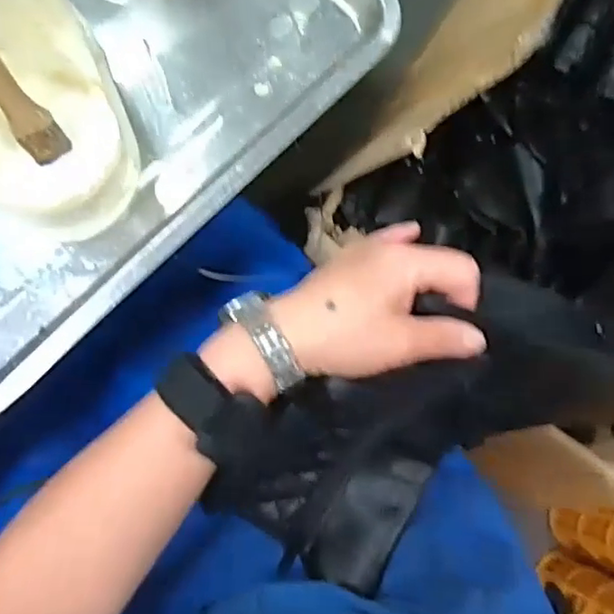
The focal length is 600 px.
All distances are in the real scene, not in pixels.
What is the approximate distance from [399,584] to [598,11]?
50.6 centimetres

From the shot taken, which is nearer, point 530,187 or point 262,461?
point 262,461

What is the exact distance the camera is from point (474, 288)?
0.313 metres

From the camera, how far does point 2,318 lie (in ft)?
1.155

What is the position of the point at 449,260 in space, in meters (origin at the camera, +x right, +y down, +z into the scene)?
(0.072, -0.024, 0.305)

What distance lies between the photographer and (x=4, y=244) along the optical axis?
1.154ft

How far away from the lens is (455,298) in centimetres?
31.4

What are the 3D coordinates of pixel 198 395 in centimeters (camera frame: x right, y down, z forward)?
(-5.0, 4.0, 27.5)

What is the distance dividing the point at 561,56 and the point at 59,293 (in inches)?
18.77

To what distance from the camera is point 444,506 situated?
405 millimetres

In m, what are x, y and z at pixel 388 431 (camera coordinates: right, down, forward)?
(0.050, 0.076, 0.384)

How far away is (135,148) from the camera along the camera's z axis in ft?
1.177

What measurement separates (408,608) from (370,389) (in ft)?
0.403

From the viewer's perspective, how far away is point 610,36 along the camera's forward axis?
0.546 metres

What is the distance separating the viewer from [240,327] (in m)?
0.287

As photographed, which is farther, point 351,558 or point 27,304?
point 351,558

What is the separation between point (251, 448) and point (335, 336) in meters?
0.081

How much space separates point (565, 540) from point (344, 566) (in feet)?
2.736

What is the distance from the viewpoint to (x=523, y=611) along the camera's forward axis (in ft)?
1.275

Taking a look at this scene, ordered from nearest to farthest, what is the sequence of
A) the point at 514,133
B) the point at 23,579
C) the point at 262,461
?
the point at 23,579, the point at 262,461, the point at 514,133

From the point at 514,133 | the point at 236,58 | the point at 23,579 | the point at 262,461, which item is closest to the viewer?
the point at 23,579

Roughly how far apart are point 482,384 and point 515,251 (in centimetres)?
33.0

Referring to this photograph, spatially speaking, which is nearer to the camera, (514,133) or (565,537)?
(514,133)
